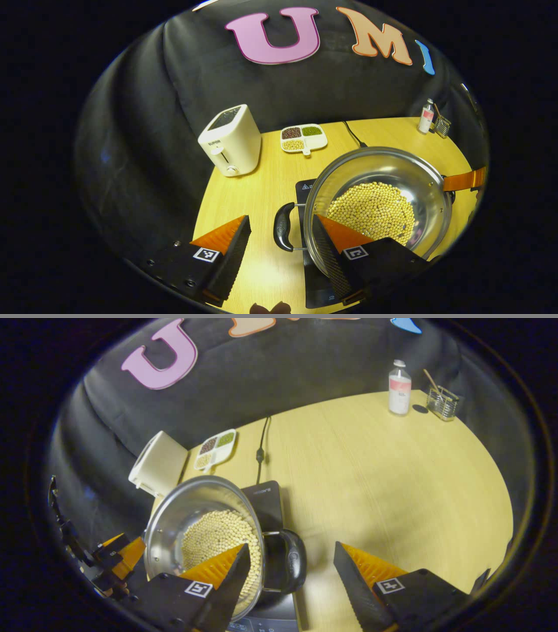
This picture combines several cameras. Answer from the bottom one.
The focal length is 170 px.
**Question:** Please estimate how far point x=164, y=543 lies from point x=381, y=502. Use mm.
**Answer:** 414

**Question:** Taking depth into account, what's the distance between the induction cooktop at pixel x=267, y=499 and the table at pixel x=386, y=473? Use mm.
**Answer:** 226

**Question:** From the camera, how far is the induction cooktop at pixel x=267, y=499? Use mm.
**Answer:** 261

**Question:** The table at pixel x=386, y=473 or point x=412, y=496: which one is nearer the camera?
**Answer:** point x=412, y=496

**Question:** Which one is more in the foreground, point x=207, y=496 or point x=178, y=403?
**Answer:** point x=207, y=496

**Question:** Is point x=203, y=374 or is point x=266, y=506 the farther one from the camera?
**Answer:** point x=203, y=374

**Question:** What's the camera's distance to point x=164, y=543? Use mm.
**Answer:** 235

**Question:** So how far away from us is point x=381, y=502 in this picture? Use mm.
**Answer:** 233

